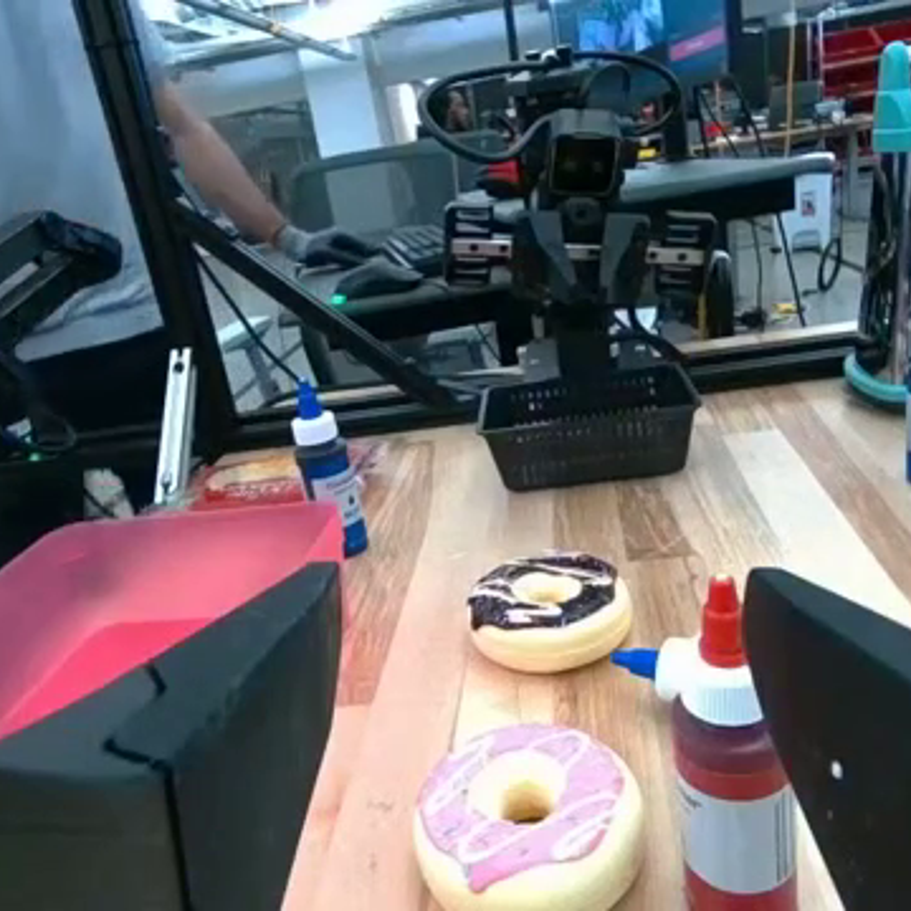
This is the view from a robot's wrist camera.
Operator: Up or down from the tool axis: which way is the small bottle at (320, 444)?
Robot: down
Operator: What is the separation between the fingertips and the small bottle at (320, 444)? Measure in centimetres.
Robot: around 42.9 centimetres
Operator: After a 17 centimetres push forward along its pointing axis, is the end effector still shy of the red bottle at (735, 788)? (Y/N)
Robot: N
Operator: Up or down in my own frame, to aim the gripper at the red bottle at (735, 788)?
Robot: down
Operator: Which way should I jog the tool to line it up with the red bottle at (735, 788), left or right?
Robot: right
